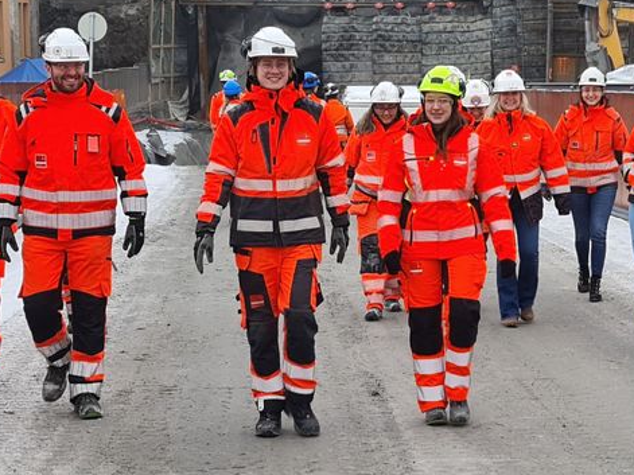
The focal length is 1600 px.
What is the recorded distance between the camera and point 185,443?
317 inches

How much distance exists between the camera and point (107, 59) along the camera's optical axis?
174 ft

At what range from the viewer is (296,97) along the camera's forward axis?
27.2 ft

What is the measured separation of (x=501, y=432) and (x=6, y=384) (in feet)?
10.6

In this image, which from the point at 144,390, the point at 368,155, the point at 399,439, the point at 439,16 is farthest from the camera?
the point at 439,16

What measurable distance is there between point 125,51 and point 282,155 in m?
46.1

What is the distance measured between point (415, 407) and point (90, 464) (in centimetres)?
216

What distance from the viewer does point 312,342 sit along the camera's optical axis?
8.30 metres

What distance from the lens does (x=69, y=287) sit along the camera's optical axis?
28.8ft

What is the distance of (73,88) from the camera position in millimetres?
8625

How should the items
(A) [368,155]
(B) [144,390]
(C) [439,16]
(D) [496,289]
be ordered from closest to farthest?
(B) [144,390] < (A) [368,155] < (D) [496,289] < (C) [439,16]

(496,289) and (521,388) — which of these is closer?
(521,388)

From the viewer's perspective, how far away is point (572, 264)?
1605 cm

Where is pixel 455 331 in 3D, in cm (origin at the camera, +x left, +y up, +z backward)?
(-74, -50, -849)

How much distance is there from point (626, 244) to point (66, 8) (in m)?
40.5

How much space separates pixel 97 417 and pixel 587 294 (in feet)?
20.4

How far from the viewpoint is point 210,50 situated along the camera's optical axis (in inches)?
2017

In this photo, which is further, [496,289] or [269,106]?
[496,289]

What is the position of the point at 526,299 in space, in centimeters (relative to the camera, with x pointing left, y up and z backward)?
(-162, -48, -1235)

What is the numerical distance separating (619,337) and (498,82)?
2.56 metres

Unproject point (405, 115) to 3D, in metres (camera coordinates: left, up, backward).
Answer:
(-0.70, 0.97, -12.68)

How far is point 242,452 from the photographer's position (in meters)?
7.85

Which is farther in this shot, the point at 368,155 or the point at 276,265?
the point at 368,155
